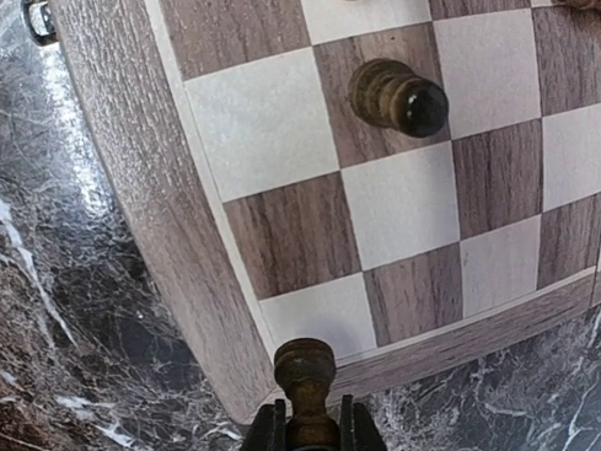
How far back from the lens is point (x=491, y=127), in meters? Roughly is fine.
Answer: 0.10 meters.
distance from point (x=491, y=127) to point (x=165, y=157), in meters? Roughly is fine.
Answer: 0.08 meters.
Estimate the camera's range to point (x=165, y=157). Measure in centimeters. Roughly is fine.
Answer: 9 centimeters.
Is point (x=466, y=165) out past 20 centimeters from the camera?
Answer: No.
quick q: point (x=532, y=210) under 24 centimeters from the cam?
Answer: Yes.
